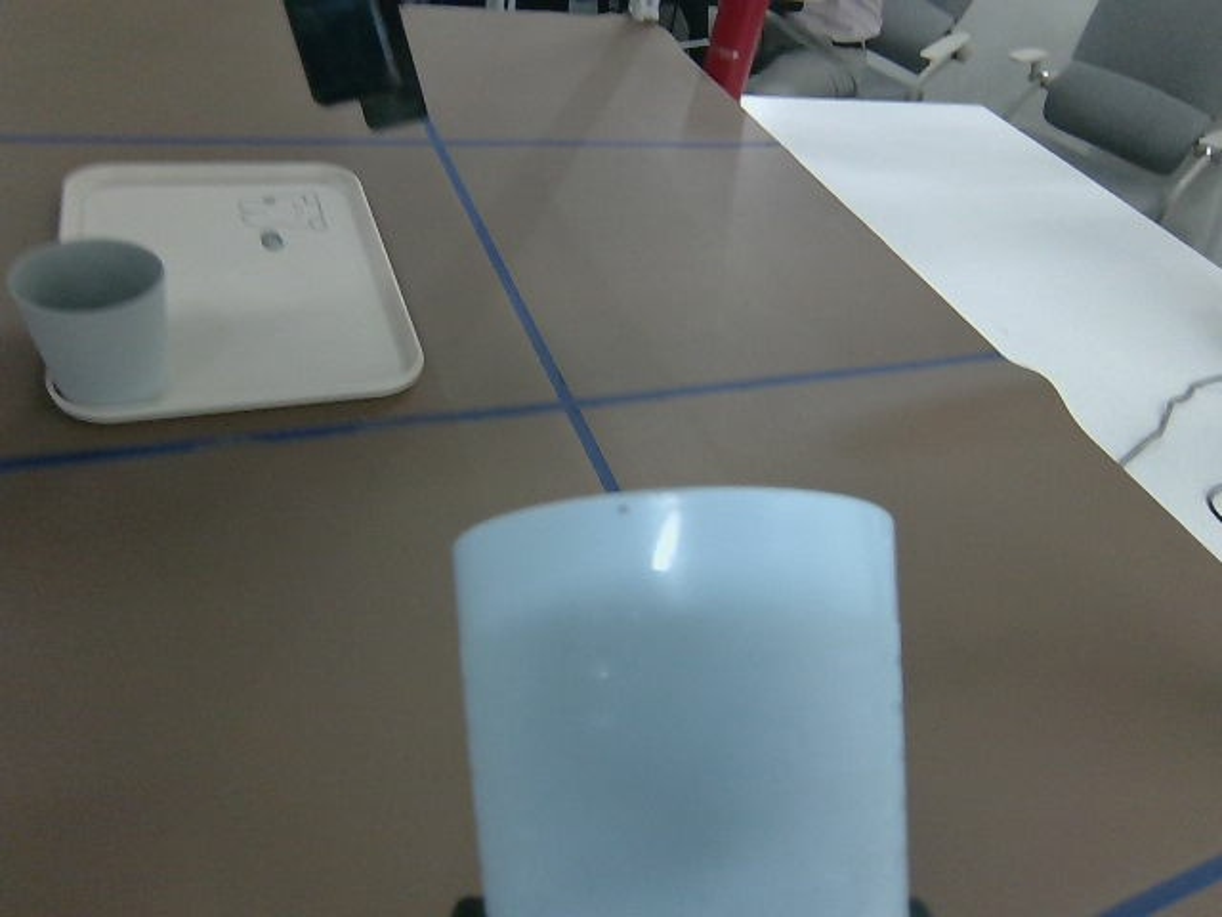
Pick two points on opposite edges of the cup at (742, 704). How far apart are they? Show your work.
True size ~ 6.6 cm
Edge pixels: (467, 713), (900, 699)
Apparent size = sqrt((900 - 467)**2 + (713 - 699)**2) = 433 px
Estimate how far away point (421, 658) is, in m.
0.445
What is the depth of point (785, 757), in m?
0.119
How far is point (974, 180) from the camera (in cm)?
132.1
